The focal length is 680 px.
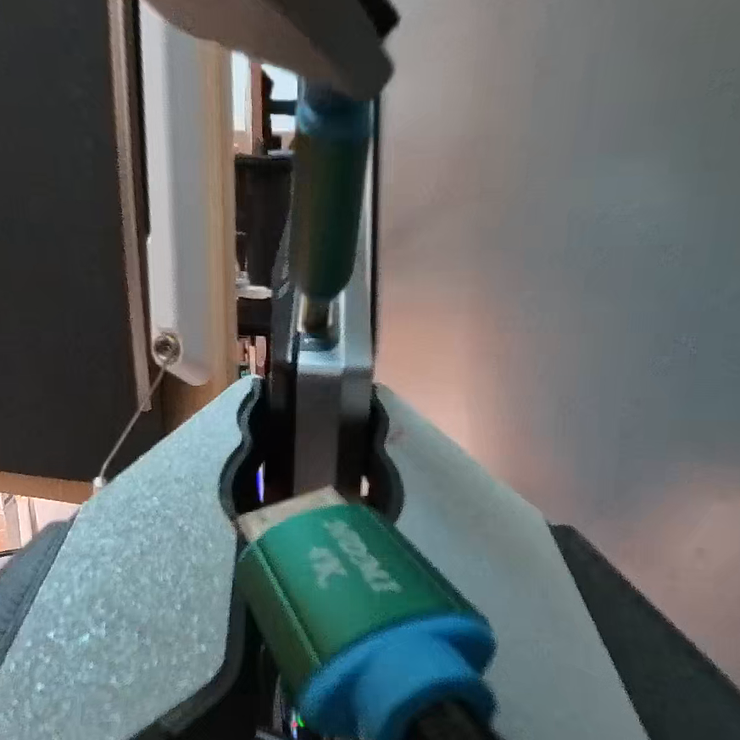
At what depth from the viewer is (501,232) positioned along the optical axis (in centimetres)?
18.4

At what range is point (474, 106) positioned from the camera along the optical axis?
203mm

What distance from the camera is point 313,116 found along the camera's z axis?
95mm

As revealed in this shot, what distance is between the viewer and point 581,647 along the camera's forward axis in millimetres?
75

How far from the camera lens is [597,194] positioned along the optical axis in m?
0.139

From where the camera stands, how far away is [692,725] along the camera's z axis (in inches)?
2.65

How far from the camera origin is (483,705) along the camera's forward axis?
0.206ft

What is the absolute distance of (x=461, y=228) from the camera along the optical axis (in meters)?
0.214
